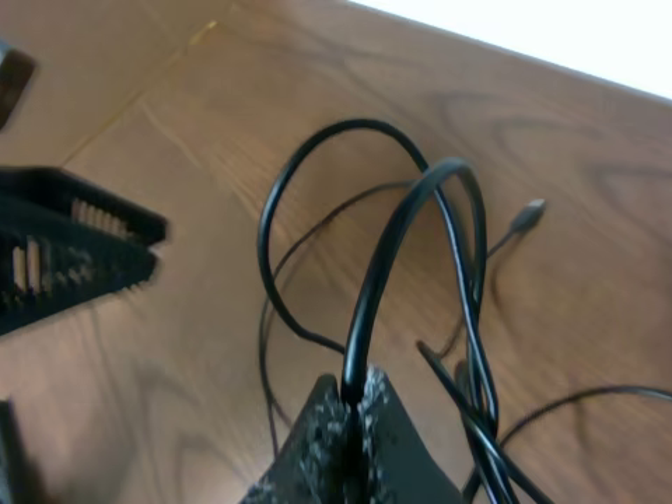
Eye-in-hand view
the spot at pixel (529, 163) camera depth (cm):
45.2
measured depth of the spot at pixel (231, 128) (cm):
66.7
depth of the spot at pixel (576, 275) (cm):
38.6
sensor-to-spot at pixel (664, 224) distance (cm):
37.7
distance camera to the spot at pixel (193, 140) (cm):
68.9
